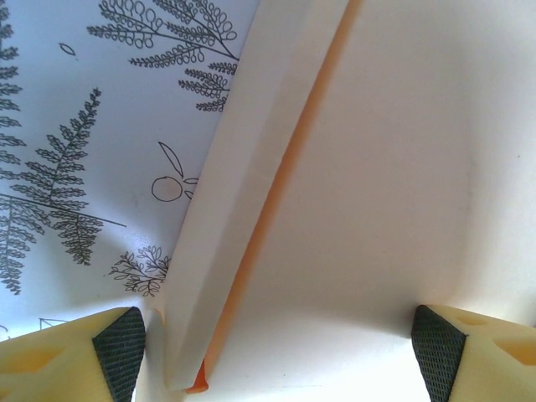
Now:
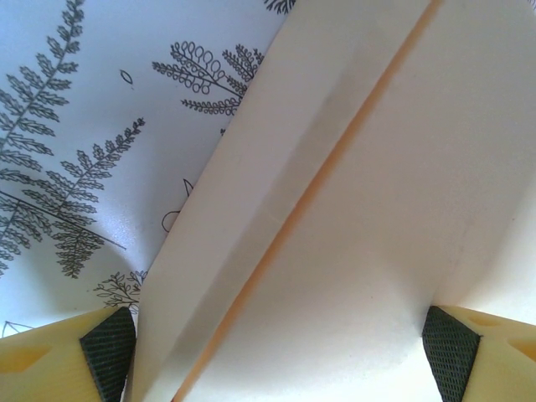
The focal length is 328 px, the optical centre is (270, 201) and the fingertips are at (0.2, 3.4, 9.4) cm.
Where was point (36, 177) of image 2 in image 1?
[18, 170]
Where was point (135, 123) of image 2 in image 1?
[92, 95]
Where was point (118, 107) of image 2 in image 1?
[70, 83]
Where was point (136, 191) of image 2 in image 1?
[115, 164]
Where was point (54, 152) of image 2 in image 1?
[26, 142]
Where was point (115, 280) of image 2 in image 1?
[126, 261]
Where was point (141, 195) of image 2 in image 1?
[122, 168]
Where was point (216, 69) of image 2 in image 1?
[152, 18]
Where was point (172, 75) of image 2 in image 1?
[110, 36]
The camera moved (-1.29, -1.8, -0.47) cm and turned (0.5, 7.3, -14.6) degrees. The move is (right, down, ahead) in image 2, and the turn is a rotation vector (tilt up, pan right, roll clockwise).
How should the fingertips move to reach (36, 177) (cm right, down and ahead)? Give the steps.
Same point in image 1: (18, 170)
Lens distortion: small
With the camera's turn undone = (18, 170) rotated by (-0.5, -7.3, 14.6) degrees = (-37, 94)
Shift in y = 94 - 177 = -83 px
Pixels from centre = 94 - 201 = -107 px
Depth = (focal length * move down - pixels from centre * move ahead) / shift = (328 * (-1.8) - (-107) * (-0.47)) / (-83) = (-590.4 - 50.29) / (-83) = -640.69 / (-83) = 7.7 cm
Right of the camera = (x - centre x) * depth / focal length = (36 - 270) * 7.7 / 328 = -5.5 cm
Down from the camera = (y - centre y) * depth / focal length = (177 - 201) * 7.7 / 328 = -0.6 cm
From the fingertips = (right, down, depth) - fingertips = (-5.5, -0.6, 7.7) - (0.2, 3.4, 9.4) = (-5.7, -4.0, -1.7) cm
If I closed now, would that point be between the fingertips? no
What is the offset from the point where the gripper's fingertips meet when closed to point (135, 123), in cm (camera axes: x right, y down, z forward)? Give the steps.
Same point in image 1: (92, 95)
Lens distortion: small
With the camera's turn undone = (92, 95) rotated by (-0.5, -7.3, 14.6) degrees = (71, 40)
Shift in y = 40 - 123 = -83 px
Pixels from centre = 40 - 201 = -161 px
Depth = (focal length * move down - pixels from centre * move ahead) / shift = (328 * (-1.8) - (-161) * (-0.47)) / (-83) = (-590.4 - 75.67) / (-83) = -666.07 / (-83) = 8.0 cm
Right of the camera = (x - centre x) * depth / focal length = (135 - 270) * 8.0 / 328 = -3.3 cm
Down from the camera = (y - centre y) * depth / focal length = (123 - 201) * 8.0 / 328 = -1.9 cm
From the fingertips = (right, down, depth) - fingertips = (-3.3, -1.9, 8.0) - (0.2, 3.4, 9.4) = (-3.5, -5.3, -1.4) cm
If I closed now, would that point be between the fingertips? no
